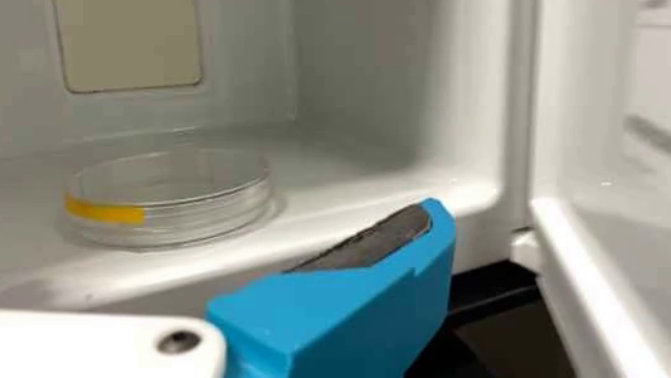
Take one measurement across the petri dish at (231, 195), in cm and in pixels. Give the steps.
Physical span: about 8.6 cm
Edge pixels: (66, 212), (269, 184)
Apparent span = sqrt((269 - 66)^2 + (212 - 184)^2) = 205 px
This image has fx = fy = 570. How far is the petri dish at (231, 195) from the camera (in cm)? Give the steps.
Depth = focal length * physical span / apparent span = 570 * 8.6 / 205 = 23.9 cm
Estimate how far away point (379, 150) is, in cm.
37.4
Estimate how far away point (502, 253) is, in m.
0.279
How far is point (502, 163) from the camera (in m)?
0.273
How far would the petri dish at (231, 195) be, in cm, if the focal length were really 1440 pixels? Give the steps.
Depth = focal length * physical span / apparent span = 1440 * 8.6 / 205 = 60.4 cm
